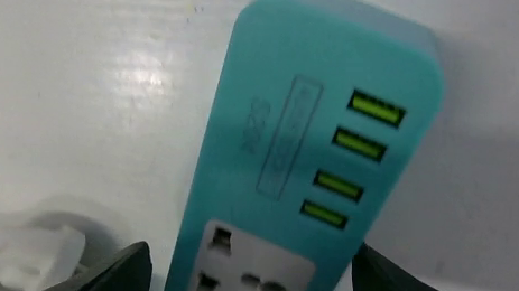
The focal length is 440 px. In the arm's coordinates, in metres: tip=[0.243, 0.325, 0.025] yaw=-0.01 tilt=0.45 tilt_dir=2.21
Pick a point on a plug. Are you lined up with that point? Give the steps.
Plug: at (27, 260)
Where the gripper would land: (248, 253)
Offset right in the picture ~ -0.081 m
Offset up in the picture ~ -0.010 m
Picture right, in the arm's axes = (cos(yaw), sin(yaw)) = (cos(-0.01), sin(-0.01)) = (1.000, -0.010)
Picture up, in the arm's axes = (-sin(yaw), cos(yaw)) = (0.010, 1.000)
Move = offset right * picture right + offset up * picture up = -0.081 * (1.000, -0.010) + (-0.010) * (0.010, 1.000) = (-0.081, -0.009) m
Target = tip + move = (0.243, 0.325) + (-0.081, -0.009) = (0.162, 0.316) m
Length of the move = sqrt((-0.081)**2 + (-0.009)**2) = 0.081 m
Lined up (within 0.02 m)? 0.081 >= 0.02, so no
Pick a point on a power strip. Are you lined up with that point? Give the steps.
Power strip: at (328, 95)
Where the gripper would land: (248, 253)
Offset right in the picture ~ 0.025 m
Offset up in the picture ~ 0.061 m
Picture right, in the arm's axes = (cos(yaw), sin(yaw)) = (cos(-0.01), sin(-0.01)) = (1.000, -0.010)
Picture up, in the arm's axes = (-sin(yaw), cos(yaw)) = (0.010, 1.000)
Move = offset right * picture right + offset up * picture up = 0.025 * (1.000, -0.010) + 0.061 * (0.010, 1.000) = (0.026, 0.061) m
Target = tip + move = (0.243, 0.325) + (0.026, 0.061) = (0.269, 0.386) m
Length of the move = sqrt(0.026**2 + 0.061**2) = 0.066 m
Lined up (within 0.02 m)? 0.066 >= 0.02, so no
